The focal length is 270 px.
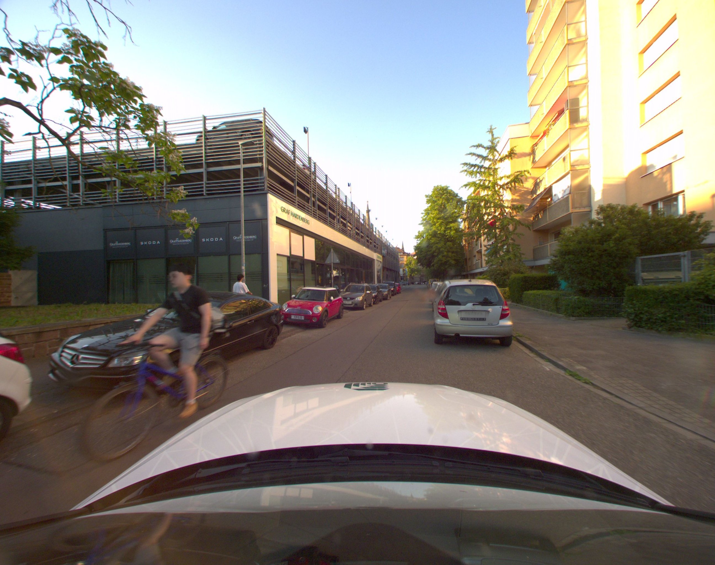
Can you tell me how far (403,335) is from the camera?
777 cm

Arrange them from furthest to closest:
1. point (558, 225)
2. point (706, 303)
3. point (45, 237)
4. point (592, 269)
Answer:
point (558, 225) > point (45, 237) > point (592, 269) > point (706, 303)

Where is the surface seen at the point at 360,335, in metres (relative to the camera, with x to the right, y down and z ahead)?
(-0.05, 1.61, 8.00)

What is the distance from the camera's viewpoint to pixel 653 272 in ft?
28.0

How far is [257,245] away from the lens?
41.9 ft

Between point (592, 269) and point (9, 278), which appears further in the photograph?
point (9, 278)

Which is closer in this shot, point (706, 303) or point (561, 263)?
point (706, 303)

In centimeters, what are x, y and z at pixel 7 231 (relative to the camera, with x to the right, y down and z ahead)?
(-1446, -198, 1089)

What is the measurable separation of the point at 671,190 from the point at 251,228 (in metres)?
20.4

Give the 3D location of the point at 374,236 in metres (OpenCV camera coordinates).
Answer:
(1.78, -6.64, 40.96)

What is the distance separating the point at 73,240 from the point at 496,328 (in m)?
20.5

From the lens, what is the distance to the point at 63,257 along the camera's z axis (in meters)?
14.5

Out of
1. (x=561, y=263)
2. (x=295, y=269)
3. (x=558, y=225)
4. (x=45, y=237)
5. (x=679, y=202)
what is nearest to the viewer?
(x=561, y=263)

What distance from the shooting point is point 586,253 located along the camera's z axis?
30.1 ft

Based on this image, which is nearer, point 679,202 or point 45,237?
point 679,202

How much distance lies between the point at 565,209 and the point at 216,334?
22.1 m

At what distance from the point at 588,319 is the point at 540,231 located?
1759 cm

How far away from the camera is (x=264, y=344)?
663 centimetres

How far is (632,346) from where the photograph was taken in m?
5.55

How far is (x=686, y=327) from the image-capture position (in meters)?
6.16

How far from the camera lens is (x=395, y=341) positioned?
7.06m

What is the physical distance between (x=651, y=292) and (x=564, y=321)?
2491 mm

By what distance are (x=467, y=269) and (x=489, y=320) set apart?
47642 millimetres
